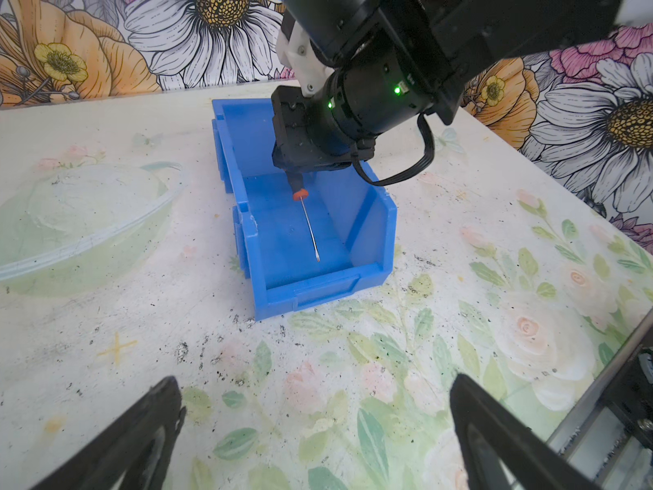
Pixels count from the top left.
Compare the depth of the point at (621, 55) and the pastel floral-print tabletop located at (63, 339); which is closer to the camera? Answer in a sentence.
From the camera's viewpoint, the closer of the point at (621, 55) and the pastel floral-print tabletop located at (63, 339) is the pastel floral-print tabletop located at (63, 339).
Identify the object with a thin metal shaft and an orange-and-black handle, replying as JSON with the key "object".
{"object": "screwdriver"}
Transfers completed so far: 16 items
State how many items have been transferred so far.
16 items
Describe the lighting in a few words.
Bright and fairly even
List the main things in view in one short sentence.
A black robot arm, a blue plastic bin holding a screwdriver, and a floral-print table against a flowery backdrop are in view.
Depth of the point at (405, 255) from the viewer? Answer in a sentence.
In camera coordinates, the point at (405, 255) has a depth of 40.1 cm.
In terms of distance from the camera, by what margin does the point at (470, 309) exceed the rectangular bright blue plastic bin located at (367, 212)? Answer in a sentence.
Subtracting the depth of the rectangular bright blue plastic bin located at (367, 212) from that of the point at (470, 309) gives 5.1 cm.
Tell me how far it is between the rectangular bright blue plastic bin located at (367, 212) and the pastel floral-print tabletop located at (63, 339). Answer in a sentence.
From the rectangular bright blue plastic bin located at (367, 212) to the pastel floral-print tabletop located at (63, 339) it is 33.1 cm.
